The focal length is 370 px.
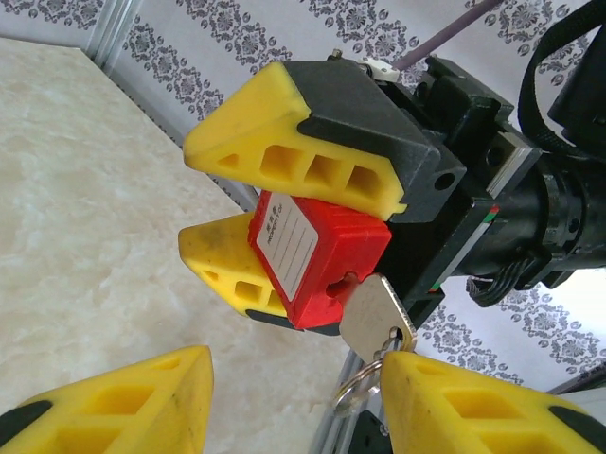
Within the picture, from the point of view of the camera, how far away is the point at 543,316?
582 mm

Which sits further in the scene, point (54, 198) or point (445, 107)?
point (54, 198)

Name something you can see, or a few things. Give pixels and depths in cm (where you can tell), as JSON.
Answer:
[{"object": "red padlock", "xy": [312, 251], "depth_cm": 10.3}, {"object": "small silver key", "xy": [377, 317], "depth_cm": 9.7}, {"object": "key ring", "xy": [355, 388]}]

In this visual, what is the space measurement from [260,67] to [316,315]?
1.946ft

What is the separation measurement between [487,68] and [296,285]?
21.07 inches

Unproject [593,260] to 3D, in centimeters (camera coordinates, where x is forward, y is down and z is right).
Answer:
(16.2, 1.3, 13.1)

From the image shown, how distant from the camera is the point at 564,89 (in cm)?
15.6

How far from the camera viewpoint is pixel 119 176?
507 millimetres

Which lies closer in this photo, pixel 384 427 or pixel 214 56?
pixel 384 427

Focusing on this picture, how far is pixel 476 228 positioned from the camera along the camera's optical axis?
117 mm

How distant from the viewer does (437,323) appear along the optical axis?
0.645m

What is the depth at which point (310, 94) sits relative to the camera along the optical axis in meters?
0.102

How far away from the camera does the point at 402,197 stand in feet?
0.342

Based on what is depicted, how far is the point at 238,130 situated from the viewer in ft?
0.326

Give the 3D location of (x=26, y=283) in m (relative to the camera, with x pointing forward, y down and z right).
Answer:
(0.332, 0.048, -0.243)

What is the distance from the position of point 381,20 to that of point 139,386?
1.951ft

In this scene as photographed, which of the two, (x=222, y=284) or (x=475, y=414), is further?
(x=222, y=284)

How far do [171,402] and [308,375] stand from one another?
43.7 centimetres
